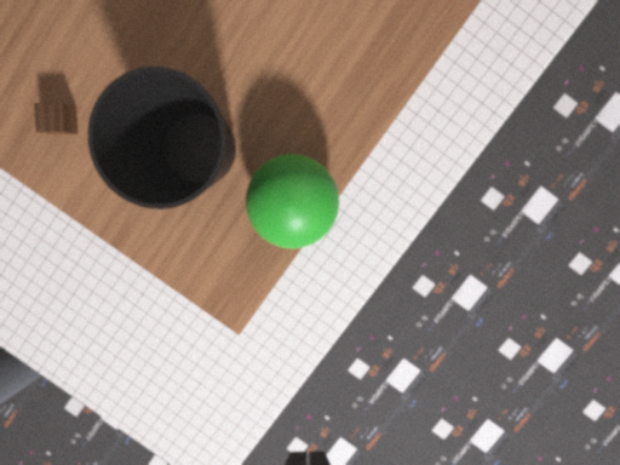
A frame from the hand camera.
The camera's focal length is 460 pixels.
is the ball at (x=292, y=201) behind the cup at (x=159, y=138) depth-wise
Write 1 for yes and 0 for no. 0
is the block at (x=56, y=119) behind the spot at pixel (x=434, y=447) depth-wise
Write 1 for yes and 0 for no. 0
is the spot at pixel (x=104, y=231) behind the spot at pixel (x=59, y=437) depth-wise
Write 1 for yes and 0 for no. 0
is the spot at pixel (x=405, y=81) behind the spot at pixel (x=254, y=449) depth-wise
Write 1 for yes and 0 for no. 0
